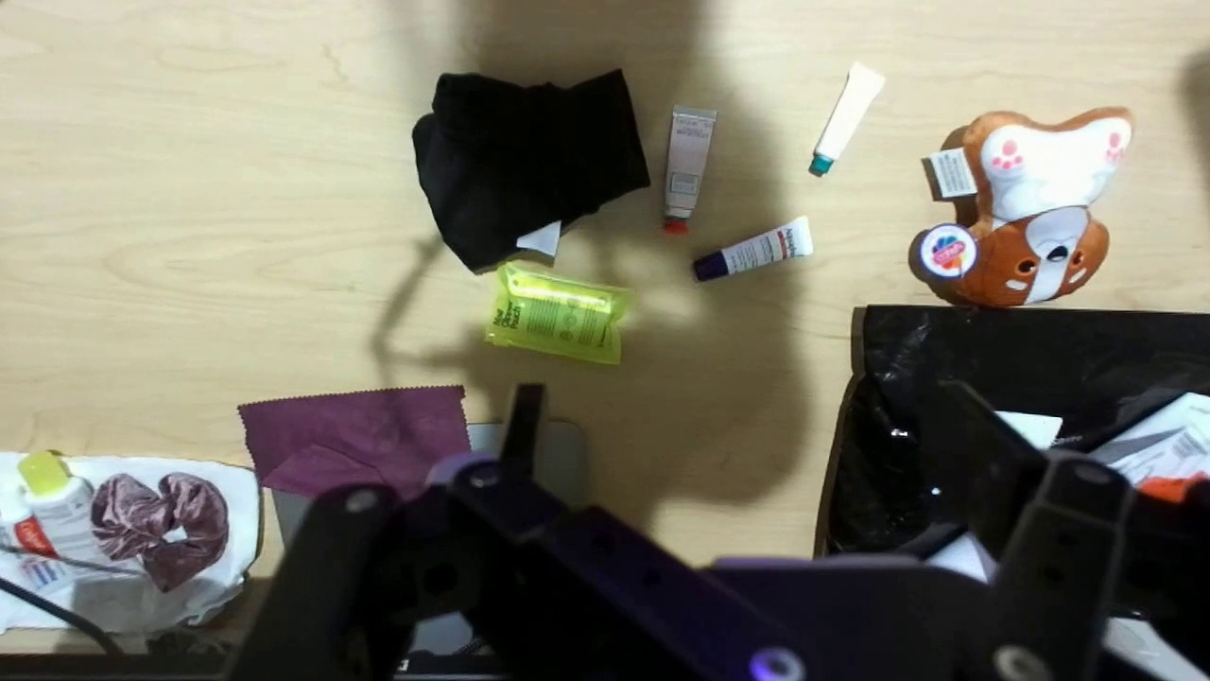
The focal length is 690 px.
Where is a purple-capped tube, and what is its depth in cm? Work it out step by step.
Location: (755, 250)
Edge pixels: (697, 279), (810, 233)
Apparent size = sqrt((810 - 697)^2 + (279 - 233)^2) = 122 px
Real size ≈ 8.6 cm
Distance = focal length * real size / apparent size = 690 * 8.6 / 122 = 48.6 cm
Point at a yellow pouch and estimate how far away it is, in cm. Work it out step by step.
Location: (561, 313)
Edge pixels: (494, 300), (619, 323)
Apparent size = sqrt((619 - 494)^2 + (323 - 300)^2) = 127 px
Real size ≈ 8.8 cm
Distance = focal length * real size / apparent size = 690 * 8.8 / 127 = 47.8 cm
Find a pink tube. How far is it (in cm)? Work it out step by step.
Location: (688, 166)
Edge pixels: (679, 233), (694, 110)
Apparent size = sqrt((694 - 679)^2 + (233 - 110)^2) = 124 px
Real size ≈ 7.9 cm
Distance = focal length * real size / apparent size = 690 * 7.9 / 124 = 44.0 cm
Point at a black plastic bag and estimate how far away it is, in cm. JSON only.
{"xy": [1029, 351], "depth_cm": 50.9}
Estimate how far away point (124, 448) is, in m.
0.526
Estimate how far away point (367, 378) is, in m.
0.512
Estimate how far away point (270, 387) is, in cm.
51.1
